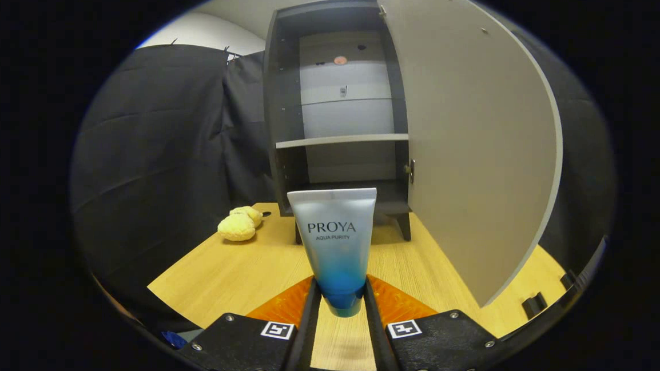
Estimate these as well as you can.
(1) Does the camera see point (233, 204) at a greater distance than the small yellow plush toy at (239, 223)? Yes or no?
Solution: Yes
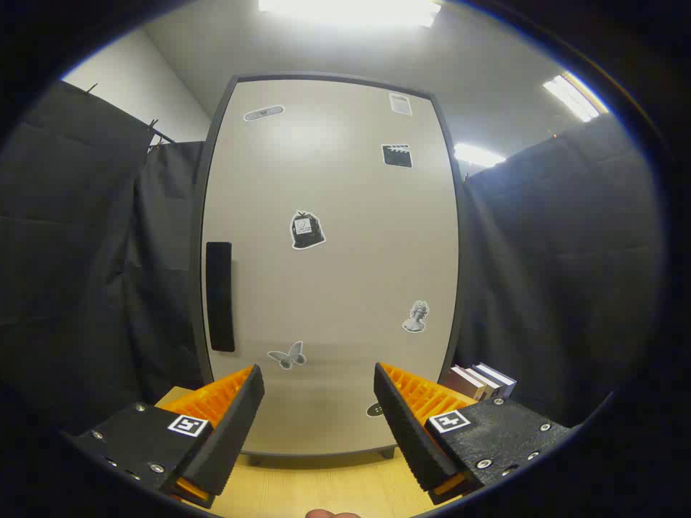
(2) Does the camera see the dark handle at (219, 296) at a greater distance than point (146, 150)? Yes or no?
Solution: No
